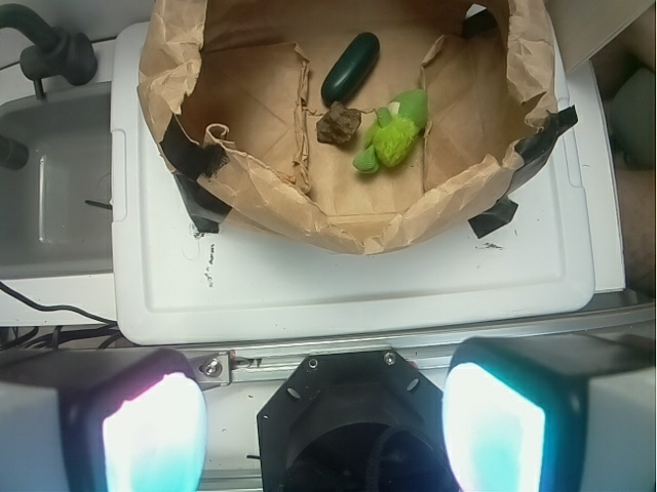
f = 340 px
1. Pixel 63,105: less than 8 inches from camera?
Nope
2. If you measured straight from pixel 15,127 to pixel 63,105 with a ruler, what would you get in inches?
2.7
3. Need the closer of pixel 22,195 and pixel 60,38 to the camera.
pixel 60,38
